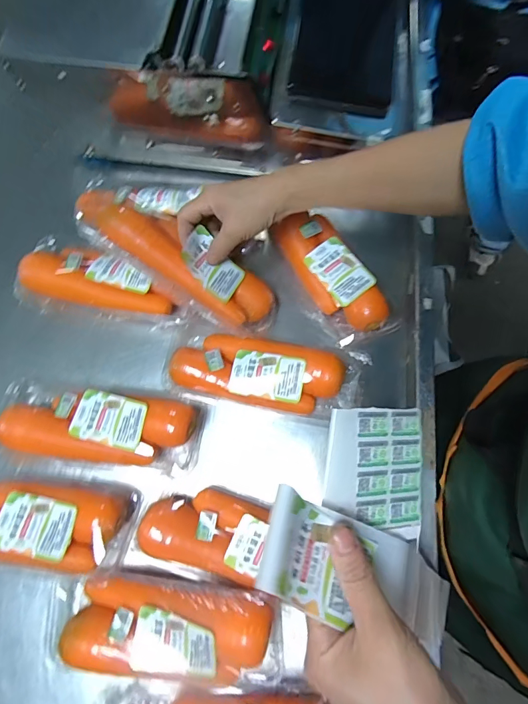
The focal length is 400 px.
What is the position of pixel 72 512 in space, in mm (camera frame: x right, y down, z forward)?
(-191, 159, 424)

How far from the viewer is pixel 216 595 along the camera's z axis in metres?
0.409

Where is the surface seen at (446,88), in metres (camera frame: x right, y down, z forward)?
(0.298, -0.431, 0.620)

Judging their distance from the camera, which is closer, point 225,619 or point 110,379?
point 225,619

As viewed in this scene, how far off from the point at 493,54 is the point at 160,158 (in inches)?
20.32

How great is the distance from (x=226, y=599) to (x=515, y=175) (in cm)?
43.0

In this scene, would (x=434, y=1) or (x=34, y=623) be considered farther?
(x=434, y=1)

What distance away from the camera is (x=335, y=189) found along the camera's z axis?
0.347m

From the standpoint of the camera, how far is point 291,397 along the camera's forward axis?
44.6 centimetres

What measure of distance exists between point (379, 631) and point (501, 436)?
0.632ft

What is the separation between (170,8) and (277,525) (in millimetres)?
534

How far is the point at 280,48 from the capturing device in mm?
478

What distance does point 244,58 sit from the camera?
0.411 metres

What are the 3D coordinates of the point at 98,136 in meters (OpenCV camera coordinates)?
(-0.234, -0.306, 0.555)

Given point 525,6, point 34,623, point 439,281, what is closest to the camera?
point 34,623

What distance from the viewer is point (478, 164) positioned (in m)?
0.277

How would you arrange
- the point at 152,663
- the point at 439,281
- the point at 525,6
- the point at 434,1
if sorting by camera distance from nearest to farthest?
the point at 152,663, the point at 525,6, the point at 434,1, the point at 439,281

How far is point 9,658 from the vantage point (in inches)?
17.59

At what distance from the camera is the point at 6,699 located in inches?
17.23

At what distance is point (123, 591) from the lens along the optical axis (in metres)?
0.416

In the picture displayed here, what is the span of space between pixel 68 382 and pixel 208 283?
8.77 inches

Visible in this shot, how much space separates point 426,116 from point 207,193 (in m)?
0.355

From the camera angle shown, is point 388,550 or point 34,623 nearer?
point 388,550
